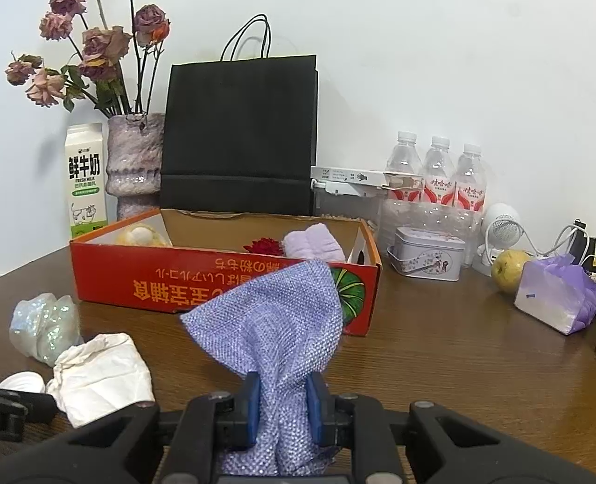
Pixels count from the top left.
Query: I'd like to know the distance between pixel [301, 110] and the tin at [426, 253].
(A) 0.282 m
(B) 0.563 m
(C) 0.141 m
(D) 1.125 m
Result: (A)
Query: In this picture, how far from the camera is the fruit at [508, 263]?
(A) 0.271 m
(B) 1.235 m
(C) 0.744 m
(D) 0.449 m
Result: (D)
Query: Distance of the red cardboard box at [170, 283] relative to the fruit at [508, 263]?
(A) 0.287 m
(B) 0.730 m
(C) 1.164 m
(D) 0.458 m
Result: (D)
